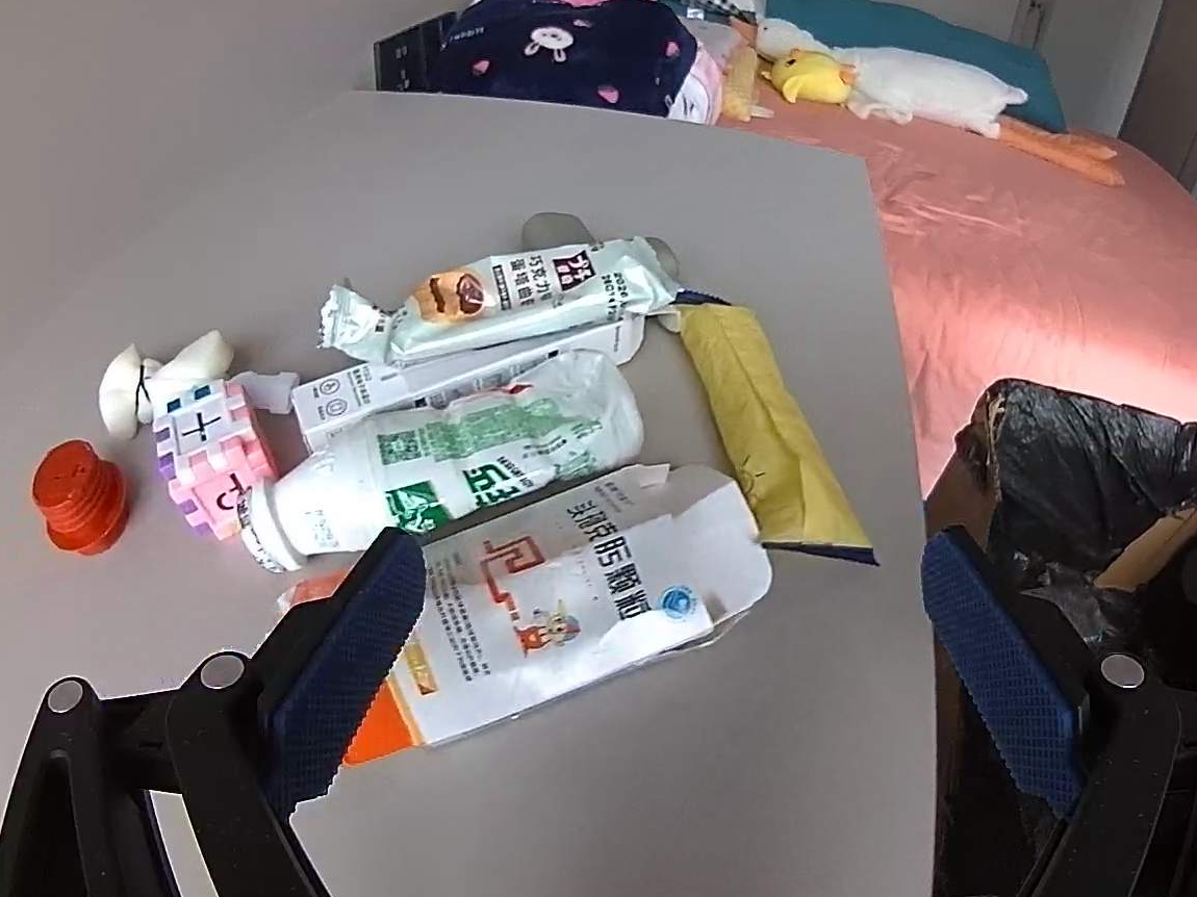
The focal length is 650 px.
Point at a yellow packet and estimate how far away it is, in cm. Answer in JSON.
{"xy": [768, 430], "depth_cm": 23.3}
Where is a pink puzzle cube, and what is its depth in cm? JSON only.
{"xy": [211, 455], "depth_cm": 17.0}
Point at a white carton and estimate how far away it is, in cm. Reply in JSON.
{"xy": [424, 382], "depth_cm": 22.4}
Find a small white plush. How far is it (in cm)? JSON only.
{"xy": [152, 377], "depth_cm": 20.5}
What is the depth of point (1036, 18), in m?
3.25
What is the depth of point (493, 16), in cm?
62.4
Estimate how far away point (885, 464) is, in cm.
25.9
